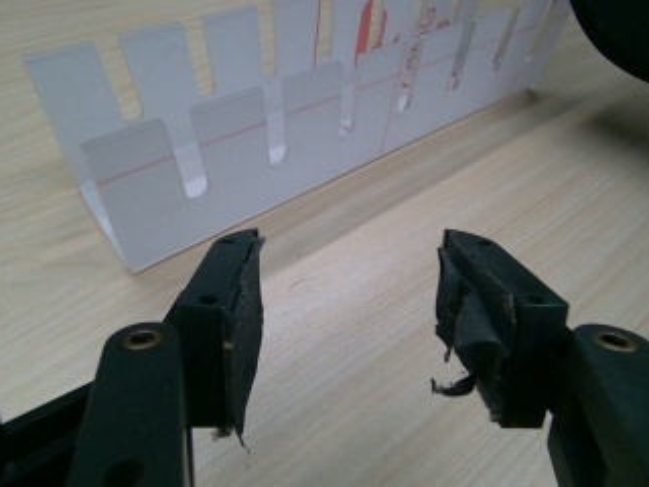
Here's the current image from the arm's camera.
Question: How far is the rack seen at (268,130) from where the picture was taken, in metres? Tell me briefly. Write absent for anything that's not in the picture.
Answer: Its depth is about 0.18 m.

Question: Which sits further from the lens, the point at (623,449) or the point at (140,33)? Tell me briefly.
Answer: The point at (140,33).

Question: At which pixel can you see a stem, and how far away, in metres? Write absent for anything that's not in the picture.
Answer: absent

